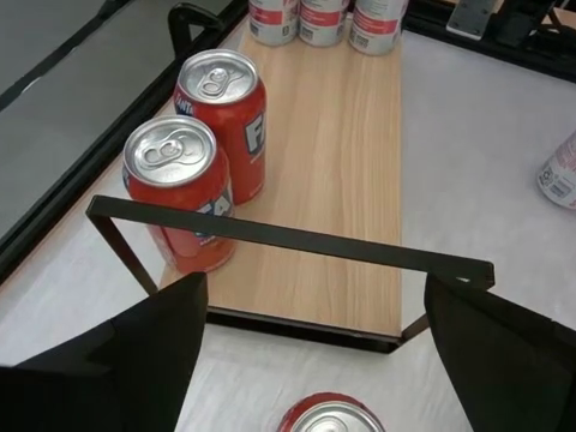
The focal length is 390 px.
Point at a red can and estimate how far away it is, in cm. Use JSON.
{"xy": [219, 89], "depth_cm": 25.3}
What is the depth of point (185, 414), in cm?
30.7
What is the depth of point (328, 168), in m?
0.379
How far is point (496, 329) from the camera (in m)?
0.075
